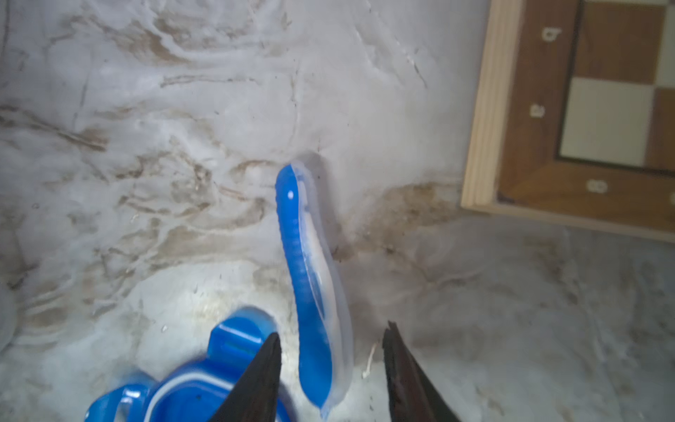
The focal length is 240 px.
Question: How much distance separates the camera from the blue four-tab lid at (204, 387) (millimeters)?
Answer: Roughly 118 millimeters

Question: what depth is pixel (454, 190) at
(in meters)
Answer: Roughly 0.113 meters

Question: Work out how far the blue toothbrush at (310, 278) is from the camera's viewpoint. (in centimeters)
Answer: Roughly 10.3 centimeters

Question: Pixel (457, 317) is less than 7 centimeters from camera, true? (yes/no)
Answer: No

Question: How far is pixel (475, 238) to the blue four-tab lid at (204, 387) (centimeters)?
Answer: Roughly 14.9 centimeters

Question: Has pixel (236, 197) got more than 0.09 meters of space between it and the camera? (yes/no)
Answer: Yes

